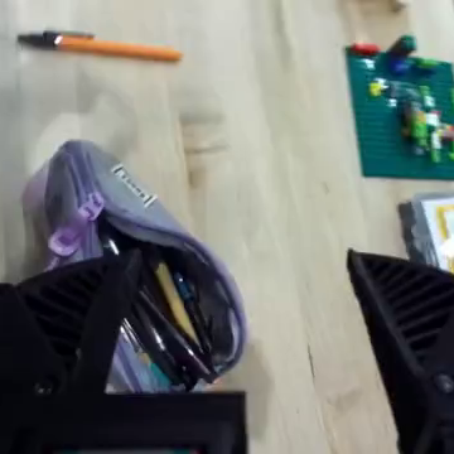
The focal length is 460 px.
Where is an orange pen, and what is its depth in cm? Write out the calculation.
Location: (104, 49)
Edge pixels: (18, 36), (181, 54)
Size in the image = √((181 - 18)² + (54 - 36)²) = 164 px
True size ≈ 14.6 cm
Depth = focal length · true size / size in the image = 460 · 14.6 / 164 = 41.0 cm
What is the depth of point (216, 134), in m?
0.455
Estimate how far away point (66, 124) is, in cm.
40.8
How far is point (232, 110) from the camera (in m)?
0.468
